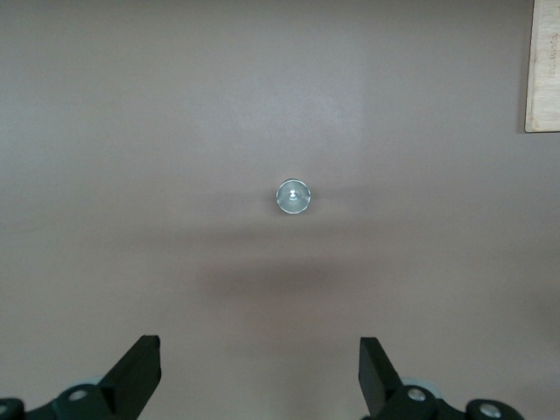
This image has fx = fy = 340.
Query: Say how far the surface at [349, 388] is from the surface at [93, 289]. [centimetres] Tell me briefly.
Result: A string stretched from the surface at [349, 388] to the surface at [93, 289] would measure 52.3 centimetres.
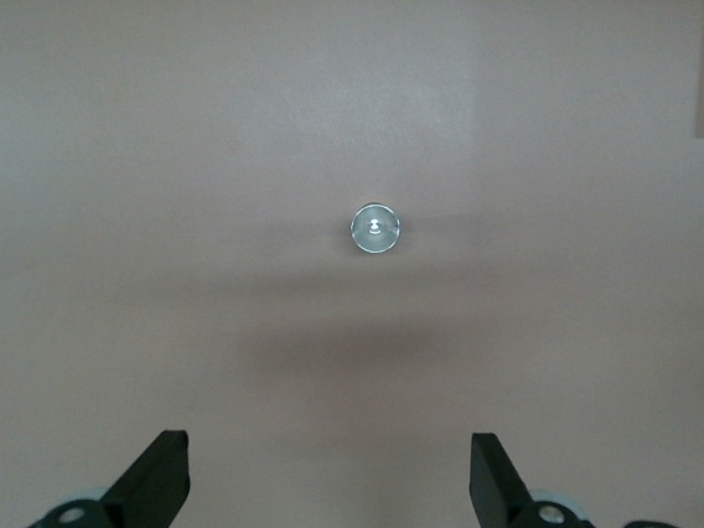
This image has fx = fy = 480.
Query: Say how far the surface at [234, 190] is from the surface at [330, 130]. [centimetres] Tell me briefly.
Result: A string stretched from the surface at [234, 190] to the surface at [330, 130] would measure 13.5 centimetres.
